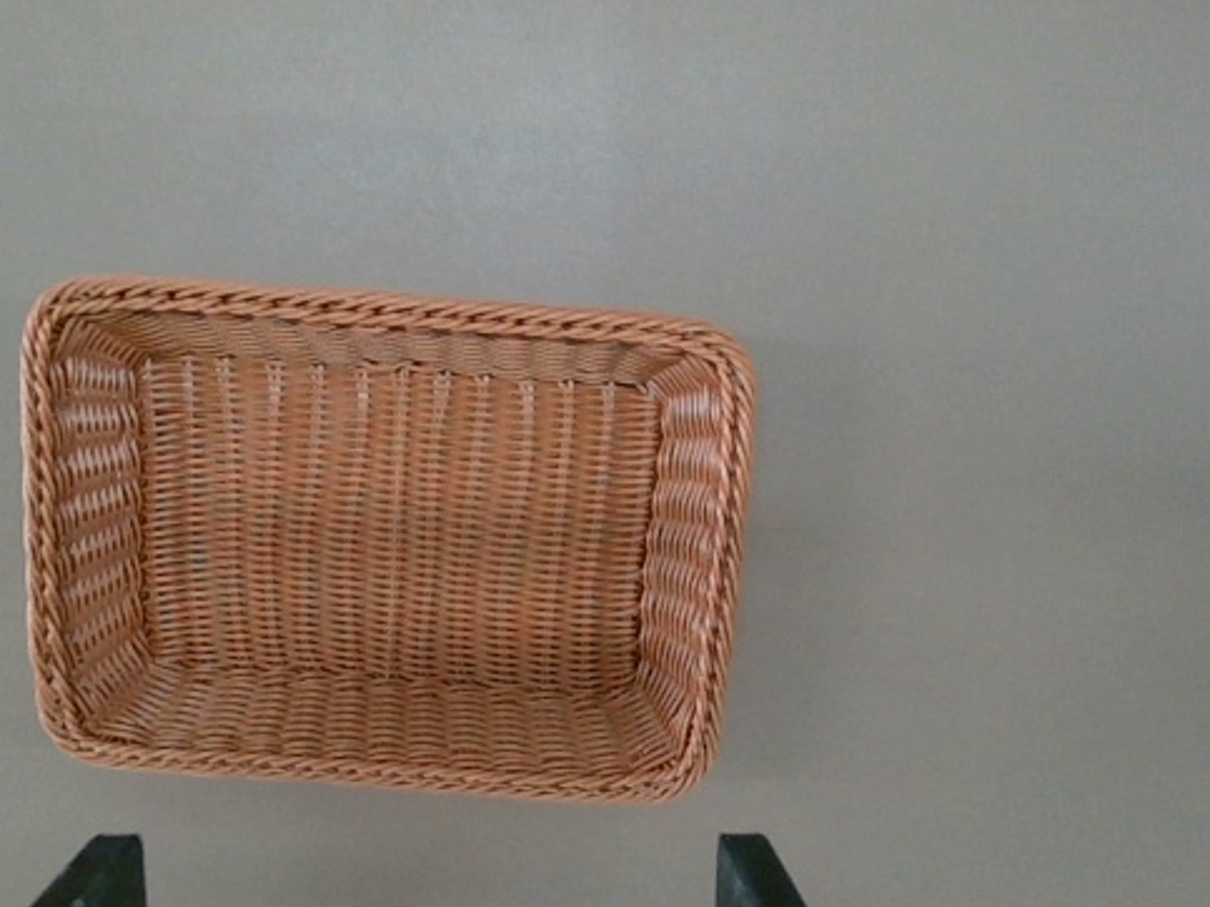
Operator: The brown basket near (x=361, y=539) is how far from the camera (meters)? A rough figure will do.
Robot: 0.52 m
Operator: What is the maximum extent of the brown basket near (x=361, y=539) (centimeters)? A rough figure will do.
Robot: 34 cm
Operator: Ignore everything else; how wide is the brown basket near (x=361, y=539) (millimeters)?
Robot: 238 mm
